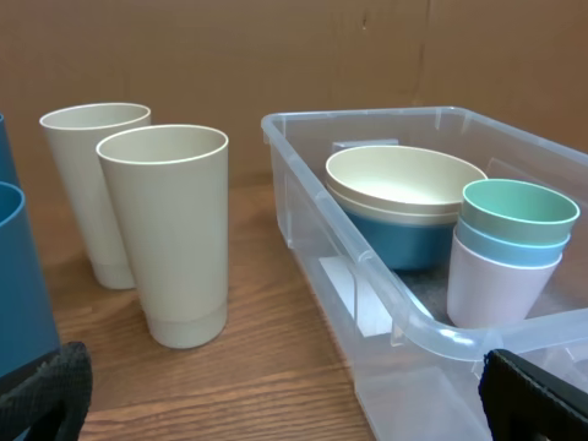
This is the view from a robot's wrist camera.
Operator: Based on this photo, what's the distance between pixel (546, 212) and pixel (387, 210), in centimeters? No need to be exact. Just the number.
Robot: 12
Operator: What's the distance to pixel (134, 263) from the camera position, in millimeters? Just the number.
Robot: 296
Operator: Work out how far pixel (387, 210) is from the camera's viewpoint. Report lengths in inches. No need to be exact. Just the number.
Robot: 14
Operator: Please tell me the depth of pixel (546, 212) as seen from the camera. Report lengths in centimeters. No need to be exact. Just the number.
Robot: 31
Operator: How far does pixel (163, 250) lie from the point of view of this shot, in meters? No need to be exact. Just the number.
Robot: 0.28
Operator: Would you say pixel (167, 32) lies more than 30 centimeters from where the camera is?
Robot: Yes
